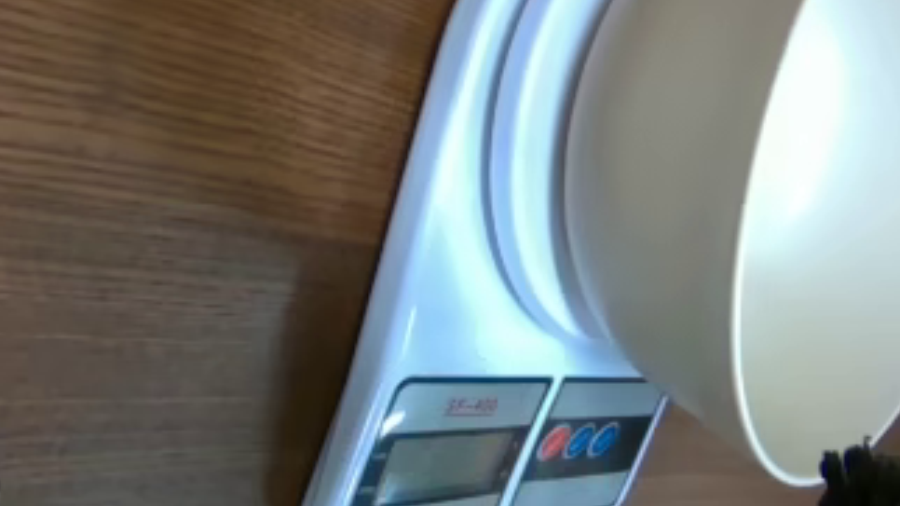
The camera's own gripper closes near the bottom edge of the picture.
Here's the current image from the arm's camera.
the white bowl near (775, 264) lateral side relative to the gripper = Right
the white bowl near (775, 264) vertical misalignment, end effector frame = Down by 89 mm
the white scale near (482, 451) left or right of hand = Right
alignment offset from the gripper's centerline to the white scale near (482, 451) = Right by 16 mm, down by 124 mm
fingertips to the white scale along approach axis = 139 mm
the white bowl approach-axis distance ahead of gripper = 189 mm
